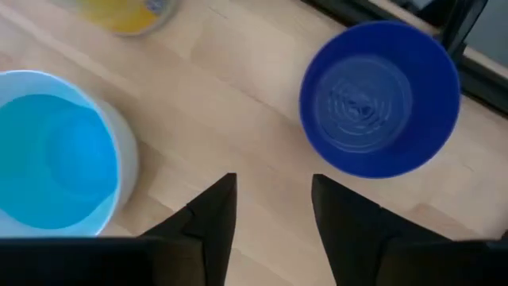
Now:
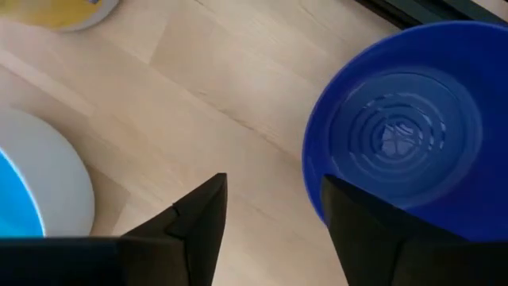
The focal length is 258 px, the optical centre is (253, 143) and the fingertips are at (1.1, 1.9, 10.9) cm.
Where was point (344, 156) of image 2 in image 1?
[325, 120]
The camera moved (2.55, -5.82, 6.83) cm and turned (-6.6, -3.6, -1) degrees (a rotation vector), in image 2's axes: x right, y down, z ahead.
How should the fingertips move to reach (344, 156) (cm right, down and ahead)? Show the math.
Match in image 1: (325, 120)
Lens distortion: small
With the camera's turn undone = (325, 120) rotated by (6.6, 3.6, 1) degrees = (345, 90)
Parallax in y = 90 - 156 = -66 px
Pixels from centre = 90 - 143 = -53 px
Depth = (focal length * move down - pixels from centre * move ahead) / parallax = (258 * (-5.82) - (-53) * 6.83) / (-66) = (-1501.56 - (-361.99)) / (-66) = -1139.57 / (-66) = 17.3 cm
Right of the camera = (x - centre x) * depth / focal length = (344 - 253) * 17.3 / 258 = 6.1 cm
Down from the camera = (y - centre y) * depth / focal length = (156 - 143) * 17.3 / 258 = 0.9 cm
From the fingertips = (right, down, depth) - fingertips = (6.1, 0.9, 17.3) - (1.1, 1.9, 10.9) = (5.0, -1.0, 6.4) cm
Would the fingertips close on that exact spot? no
